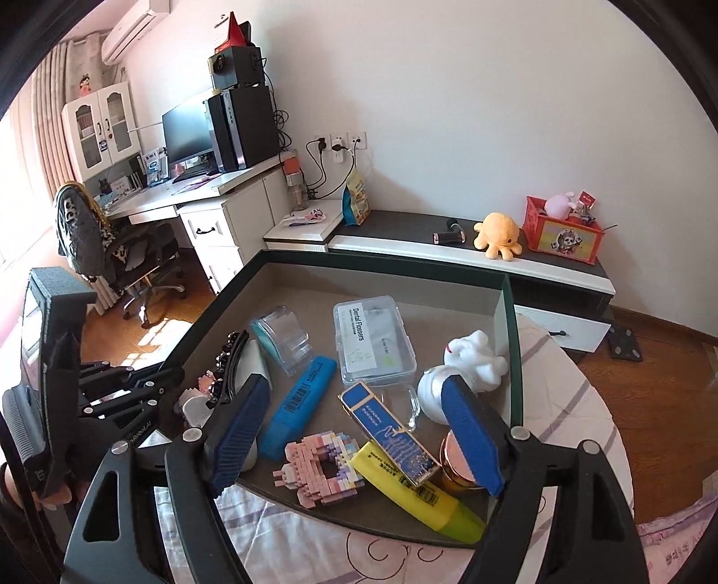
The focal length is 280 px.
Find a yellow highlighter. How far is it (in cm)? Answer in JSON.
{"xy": [417, 489], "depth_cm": 14.0}
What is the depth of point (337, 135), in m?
1.10
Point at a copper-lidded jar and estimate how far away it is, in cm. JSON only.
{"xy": [457, 462], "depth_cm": 12.8}
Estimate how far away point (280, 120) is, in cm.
110.9
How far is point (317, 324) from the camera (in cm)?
29.3
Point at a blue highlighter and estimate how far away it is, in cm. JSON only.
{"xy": [298, 406], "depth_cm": 20.7}
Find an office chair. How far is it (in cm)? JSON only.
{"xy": [134, 251], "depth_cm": 126.4}
